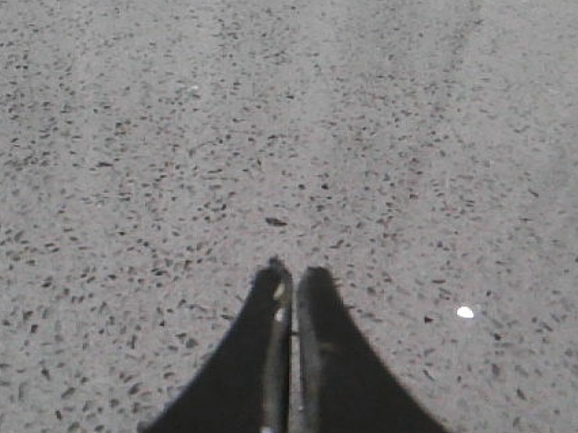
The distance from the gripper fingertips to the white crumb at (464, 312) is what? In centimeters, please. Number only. 7.5
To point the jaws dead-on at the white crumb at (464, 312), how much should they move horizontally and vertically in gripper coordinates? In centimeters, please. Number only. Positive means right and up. (4.5, -3.5)
